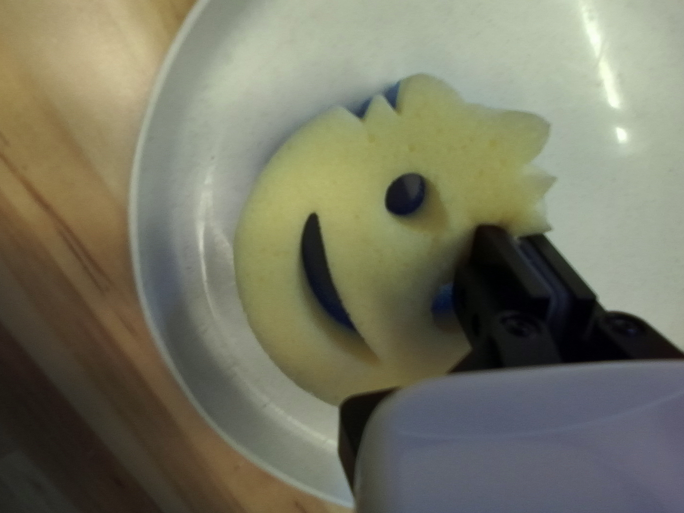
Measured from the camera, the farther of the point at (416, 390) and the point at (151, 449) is the point at (151, 449).
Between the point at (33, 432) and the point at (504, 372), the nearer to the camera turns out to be the point at (504, 372).
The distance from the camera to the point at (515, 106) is 18.4 centimetres.
